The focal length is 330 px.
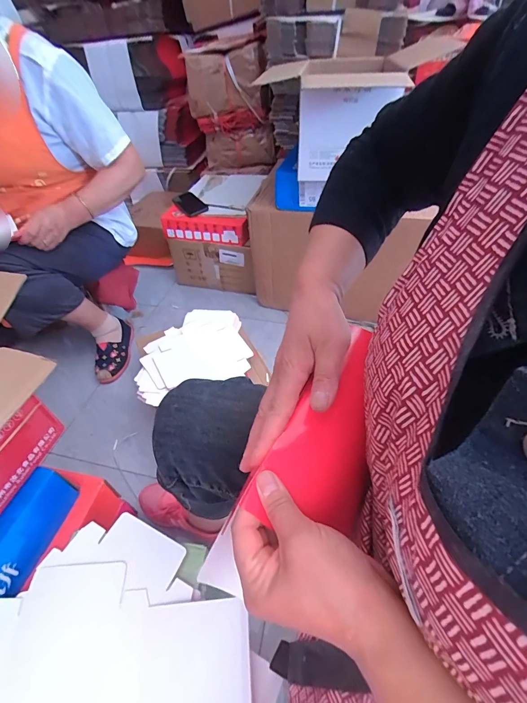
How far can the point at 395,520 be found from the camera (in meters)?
0.161

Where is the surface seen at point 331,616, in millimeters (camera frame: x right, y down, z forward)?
(36, 142, 179)

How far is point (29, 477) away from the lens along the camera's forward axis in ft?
1.630

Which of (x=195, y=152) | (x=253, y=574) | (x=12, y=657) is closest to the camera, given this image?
(x=253, y=574)

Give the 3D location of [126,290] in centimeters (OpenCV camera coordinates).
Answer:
(-45.7, -20.3, 111.3)

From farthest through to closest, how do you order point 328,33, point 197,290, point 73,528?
1. point 197,290
2. point 328,33
3. point 73,528

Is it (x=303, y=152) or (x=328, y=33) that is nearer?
(x=303, y=152)

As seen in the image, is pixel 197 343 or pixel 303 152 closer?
pixel 303 152

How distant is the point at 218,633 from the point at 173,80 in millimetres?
1941

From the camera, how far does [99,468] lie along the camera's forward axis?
81.3cm

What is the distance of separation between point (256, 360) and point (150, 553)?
0.532 meters

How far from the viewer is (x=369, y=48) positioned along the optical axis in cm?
99.8

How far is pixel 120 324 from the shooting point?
110.0 cm

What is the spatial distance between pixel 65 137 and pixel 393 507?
98.1 cm

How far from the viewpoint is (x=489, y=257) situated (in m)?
0.155

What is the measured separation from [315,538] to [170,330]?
857 millimetres

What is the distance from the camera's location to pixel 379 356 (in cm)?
21.0

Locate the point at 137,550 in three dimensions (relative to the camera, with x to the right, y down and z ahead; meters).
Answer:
(-0.186, 0.294, 0.492)

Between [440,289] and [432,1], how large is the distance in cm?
215.2

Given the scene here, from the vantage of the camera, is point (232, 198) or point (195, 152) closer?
point (232, 198)

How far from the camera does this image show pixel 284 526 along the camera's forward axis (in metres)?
0.207

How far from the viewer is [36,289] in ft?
2.615

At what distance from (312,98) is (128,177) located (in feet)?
1.576
